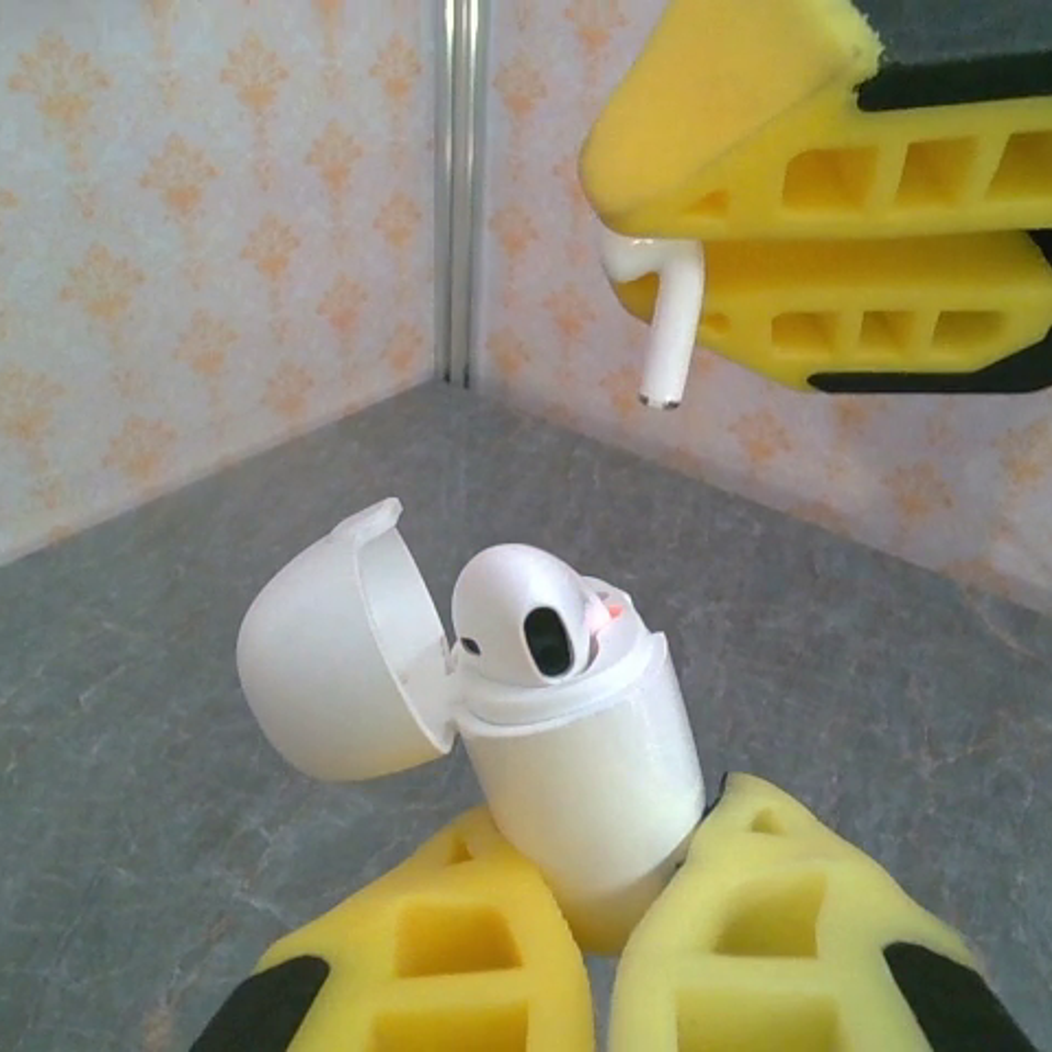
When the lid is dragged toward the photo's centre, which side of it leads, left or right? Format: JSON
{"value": "right"}
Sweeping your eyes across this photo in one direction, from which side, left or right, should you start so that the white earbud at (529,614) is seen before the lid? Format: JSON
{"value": "right"}
